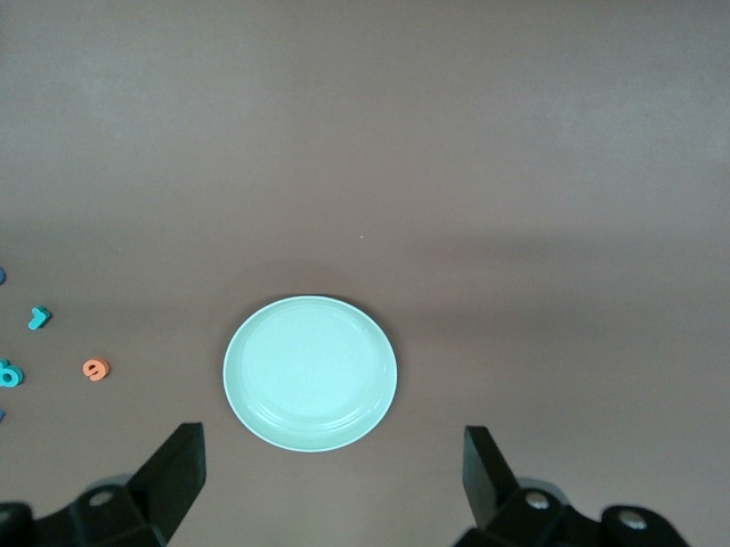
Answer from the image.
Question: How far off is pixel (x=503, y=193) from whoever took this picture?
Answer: Somewhere near 47.9 centimeters.

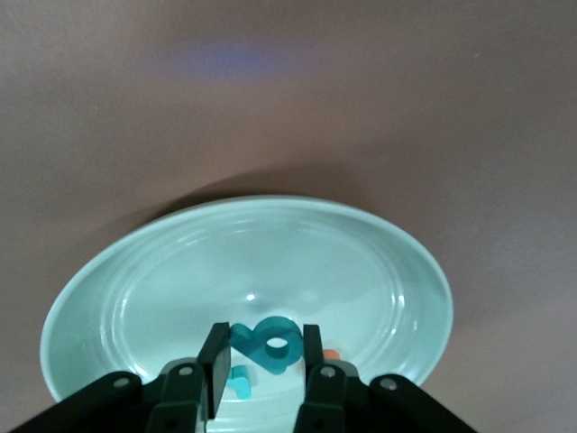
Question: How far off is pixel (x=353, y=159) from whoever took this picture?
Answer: Somewhere near 14.8 centimeters.

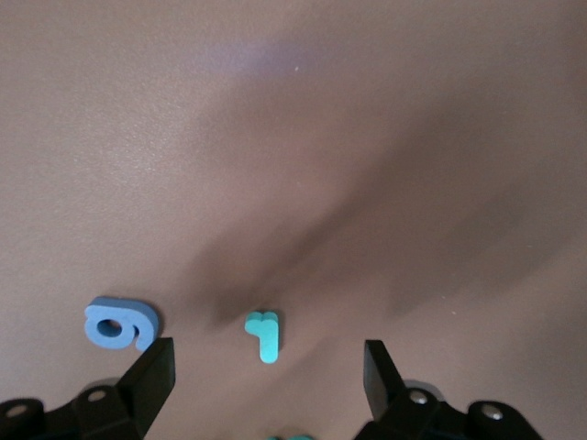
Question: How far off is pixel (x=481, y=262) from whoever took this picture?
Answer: Somewhere near 18.0 centimeters.

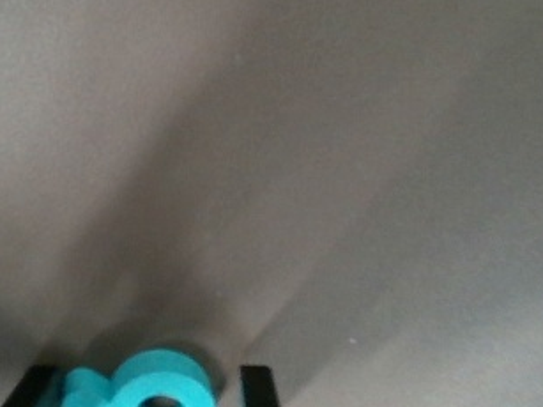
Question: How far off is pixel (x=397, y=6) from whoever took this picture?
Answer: Somewhere near 13.3 centimeters.

